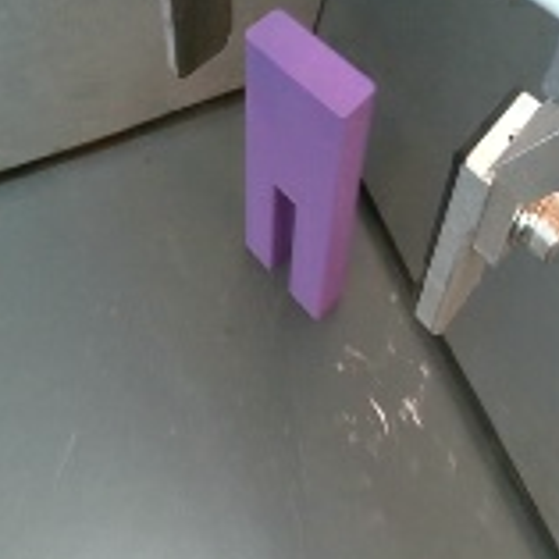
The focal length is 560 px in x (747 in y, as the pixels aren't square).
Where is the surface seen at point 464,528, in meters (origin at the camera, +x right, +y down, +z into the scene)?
(0.078, 0.079, 0.237)

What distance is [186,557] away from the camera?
22.7 centimetres

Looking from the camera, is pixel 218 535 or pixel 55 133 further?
pixel 55 133

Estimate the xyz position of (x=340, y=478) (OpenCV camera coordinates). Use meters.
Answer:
(0.026, 0.065, 0.245)

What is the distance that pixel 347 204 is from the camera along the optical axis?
9.38 inches

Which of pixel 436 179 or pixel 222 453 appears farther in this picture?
pixel 436 179

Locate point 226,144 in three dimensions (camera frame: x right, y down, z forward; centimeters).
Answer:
(-3.2, -6.1, 33.6)

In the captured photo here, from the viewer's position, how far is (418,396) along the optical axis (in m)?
0.264

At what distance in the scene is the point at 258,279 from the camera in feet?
0.955

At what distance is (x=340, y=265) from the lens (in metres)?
0.267

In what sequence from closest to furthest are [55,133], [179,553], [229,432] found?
[179,553] < [229,432] < [55,133]

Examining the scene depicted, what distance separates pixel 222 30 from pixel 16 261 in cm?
18.9

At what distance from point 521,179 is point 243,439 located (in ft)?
0.564

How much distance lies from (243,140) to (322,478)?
0.536 feet

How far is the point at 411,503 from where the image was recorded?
24.1 cm

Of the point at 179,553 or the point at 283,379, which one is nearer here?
the point at 179,553

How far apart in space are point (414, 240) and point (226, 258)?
0.321 feet

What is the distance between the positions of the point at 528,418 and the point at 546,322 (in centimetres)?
3.2

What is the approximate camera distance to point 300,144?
224 millimetres

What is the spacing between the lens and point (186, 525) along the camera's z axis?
0.233 meters

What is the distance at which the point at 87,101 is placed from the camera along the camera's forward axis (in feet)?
1.040

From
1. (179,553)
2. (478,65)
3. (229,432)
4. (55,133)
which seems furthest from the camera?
(55,133)

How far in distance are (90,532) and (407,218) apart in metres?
0.186
